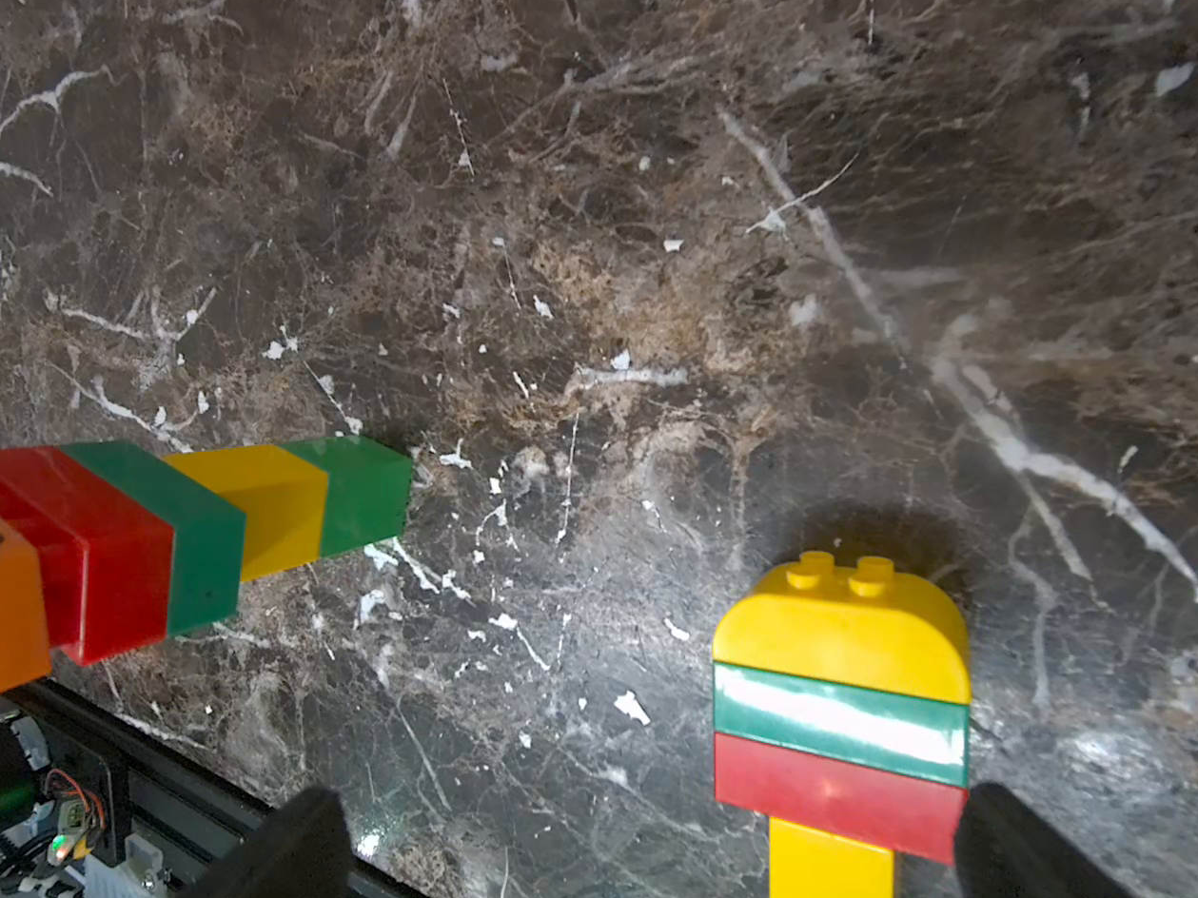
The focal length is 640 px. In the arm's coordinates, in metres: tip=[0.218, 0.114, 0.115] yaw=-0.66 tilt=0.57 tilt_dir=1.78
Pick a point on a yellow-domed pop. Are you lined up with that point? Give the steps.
Yellow-domed pop: at (839, 740)
Spot straight below the gripper: (789, 637)
Gap right in the picture ~ 0.013 m
Gap up in the picture ~ -0.023 m
Picture right, in the arm's axes = (cos(yaw), sin(yaw)) = (cos(-0.66), sin(-0.66)) = (0.790, -0.613)
Picture up, in the arm's axes = (-sin(yaw), cos(yaw)) = (0.613, 0.790)
Move = gap right * picture right + gap up * picture up = 0.013 * (0.790, -0.613) + (-0.023) * (0.613, 0.790) = (-0.004, -0.026) m
New position = tip + move = (0.218, 0.114) + (-0.004, -0.026) = (0.214, 0.088) m
Distance to move = sqrt((-0.004)**2 + (-0.026)**2) = 0.026 m
Lined up (within 0.02 m)? 0.026 >= 0.02, so no
